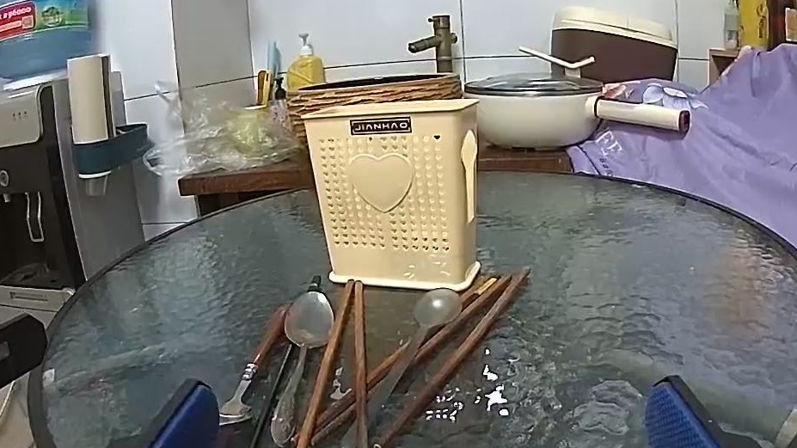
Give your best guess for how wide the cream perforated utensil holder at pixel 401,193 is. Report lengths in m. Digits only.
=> 0.137
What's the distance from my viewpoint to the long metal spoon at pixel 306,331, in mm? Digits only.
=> 383
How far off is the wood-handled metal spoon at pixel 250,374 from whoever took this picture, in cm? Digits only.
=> 33.4
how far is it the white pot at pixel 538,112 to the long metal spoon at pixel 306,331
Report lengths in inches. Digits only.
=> 27.2
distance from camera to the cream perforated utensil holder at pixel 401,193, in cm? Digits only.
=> 43.6
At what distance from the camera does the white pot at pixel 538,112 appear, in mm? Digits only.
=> 940
